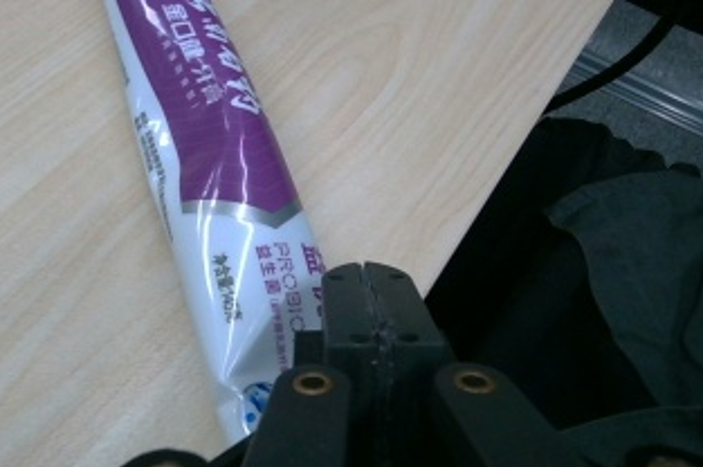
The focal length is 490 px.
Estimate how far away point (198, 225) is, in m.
0.114
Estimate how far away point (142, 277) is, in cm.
12.9
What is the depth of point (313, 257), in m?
0.099
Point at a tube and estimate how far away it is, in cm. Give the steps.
Position in the image: (196, 147)
Edges: (167, 221), (292, 184)
Span in the image = sqrt((292 - 167)**2 + (221 - 184)**2) = 130 px
Actual span ~ 3.2 cm
Depth = focal length * actual span / span in the image = 490 * 3.2 / 130 = 12.1 cm
